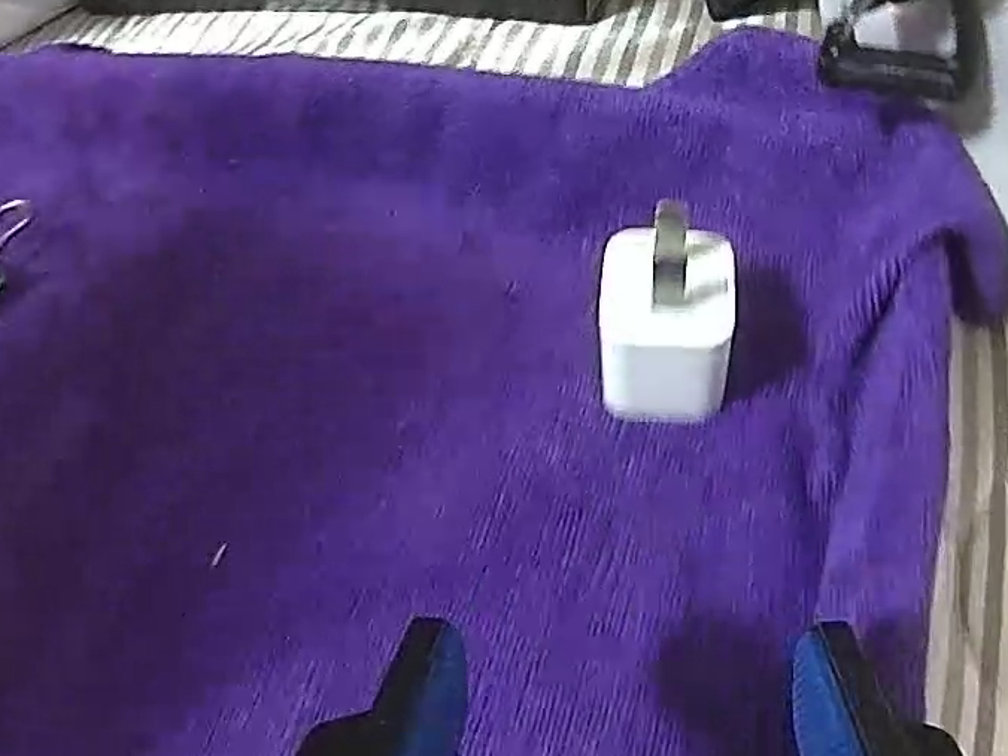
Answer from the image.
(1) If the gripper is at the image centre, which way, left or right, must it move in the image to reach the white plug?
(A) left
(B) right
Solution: (B)
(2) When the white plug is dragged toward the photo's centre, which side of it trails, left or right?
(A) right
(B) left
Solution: (A)
